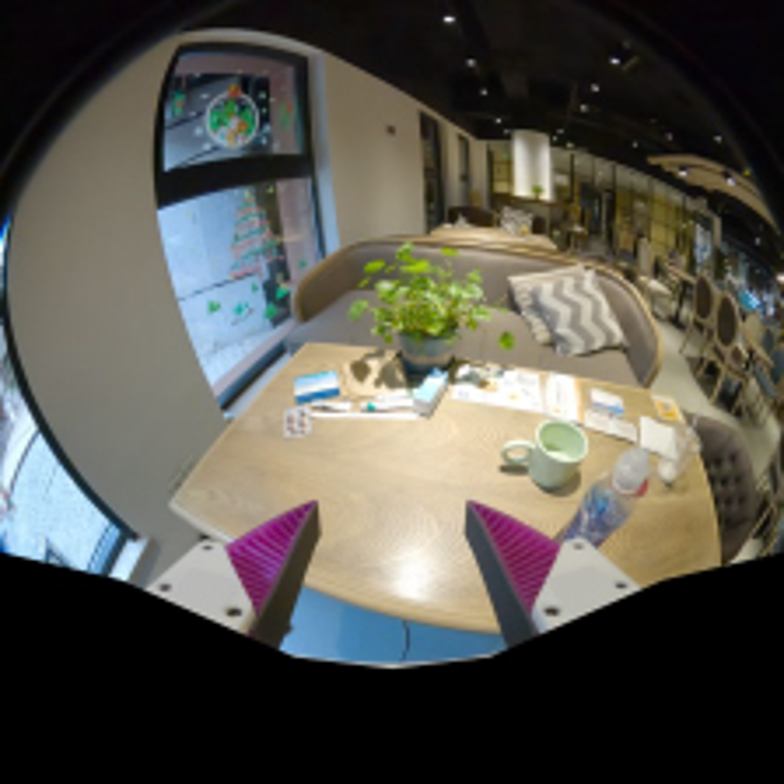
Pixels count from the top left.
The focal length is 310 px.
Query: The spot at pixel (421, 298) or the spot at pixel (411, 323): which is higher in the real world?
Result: the spot at pixel (421, 298)
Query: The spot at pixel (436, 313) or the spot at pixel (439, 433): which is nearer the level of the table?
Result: the spot at pixel (439, 433)
